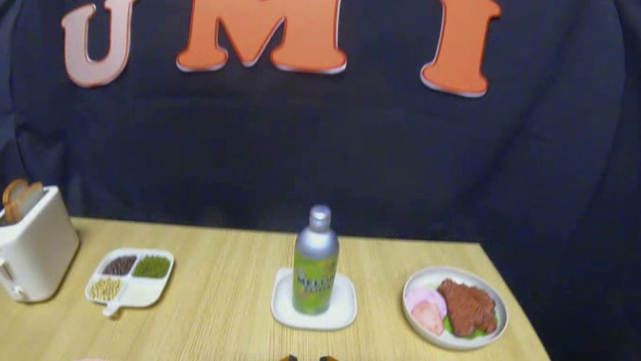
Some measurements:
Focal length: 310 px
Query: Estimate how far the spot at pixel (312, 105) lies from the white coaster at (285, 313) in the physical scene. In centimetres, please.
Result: 45.5 centimetres
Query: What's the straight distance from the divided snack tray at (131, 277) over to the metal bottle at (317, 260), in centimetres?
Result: 35.8 centimetres
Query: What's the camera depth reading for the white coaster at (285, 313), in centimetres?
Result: 44.4 centimetres
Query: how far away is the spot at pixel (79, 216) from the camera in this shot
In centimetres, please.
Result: 83.2 centimetres
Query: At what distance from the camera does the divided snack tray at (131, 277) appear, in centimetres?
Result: 46.7 centimetres
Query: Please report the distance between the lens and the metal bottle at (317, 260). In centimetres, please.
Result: 39.0 centimetres
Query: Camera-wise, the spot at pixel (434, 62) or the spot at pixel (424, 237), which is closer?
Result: the spot at pixel (434, 62)
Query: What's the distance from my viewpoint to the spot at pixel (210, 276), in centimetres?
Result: 52.4 centimetres
